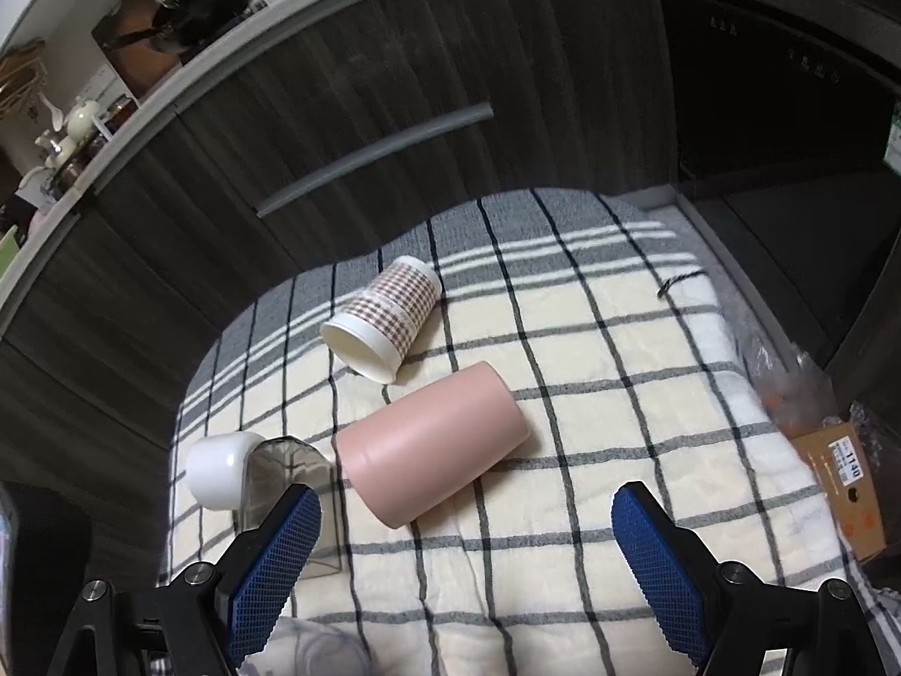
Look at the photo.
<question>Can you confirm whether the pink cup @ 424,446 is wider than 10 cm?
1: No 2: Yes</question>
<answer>1</answer>
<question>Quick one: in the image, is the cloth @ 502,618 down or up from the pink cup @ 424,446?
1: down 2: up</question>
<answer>1</answer>
